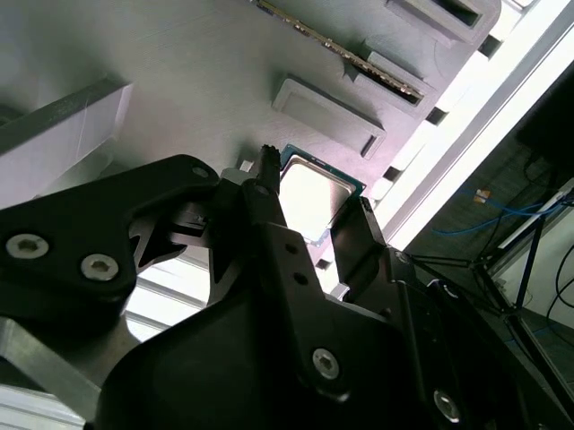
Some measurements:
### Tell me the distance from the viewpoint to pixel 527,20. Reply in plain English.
Estimated at 16.7 cm.

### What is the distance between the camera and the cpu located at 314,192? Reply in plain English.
About 14.7 cm.

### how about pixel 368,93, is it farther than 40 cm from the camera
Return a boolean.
false

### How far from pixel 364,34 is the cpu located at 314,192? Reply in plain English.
That's roughly 8.1 cm.

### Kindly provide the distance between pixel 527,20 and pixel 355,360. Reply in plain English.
About 18.4 cm.

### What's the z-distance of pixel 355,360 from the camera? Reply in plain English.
About 7.1 cm.

